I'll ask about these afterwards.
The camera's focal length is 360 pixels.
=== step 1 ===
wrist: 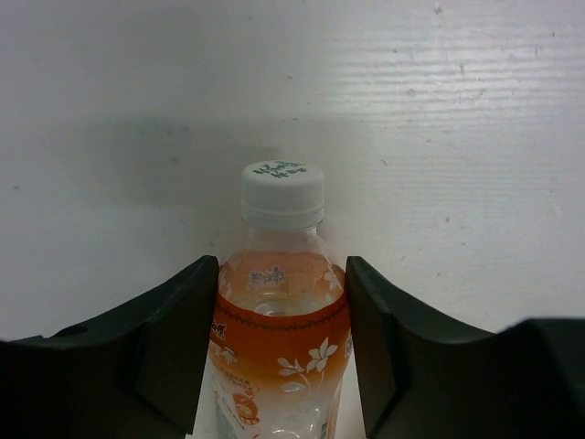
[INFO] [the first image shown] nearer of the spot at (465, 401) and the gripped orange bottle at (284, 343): The spot at (465, 401)
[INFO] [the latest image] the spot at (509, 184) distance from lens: 16.5cm
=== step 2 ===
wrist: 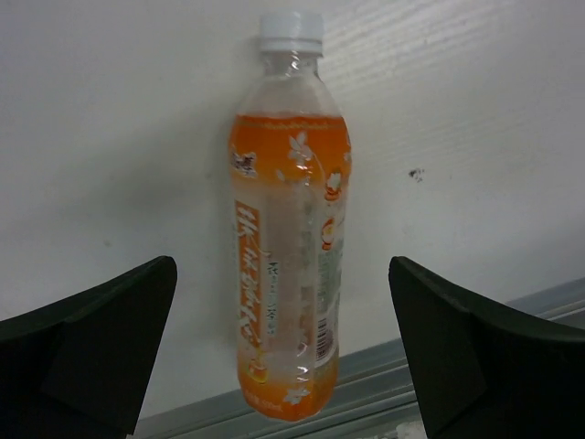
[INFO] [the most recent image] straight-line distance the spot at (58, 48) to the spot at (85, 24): 2.2cm
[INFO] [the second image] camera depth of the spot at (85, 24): 20.1cm
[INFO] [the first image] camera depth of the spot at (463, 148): 16.0cm
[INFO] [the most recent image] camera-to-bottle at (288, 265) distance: 18.7cm
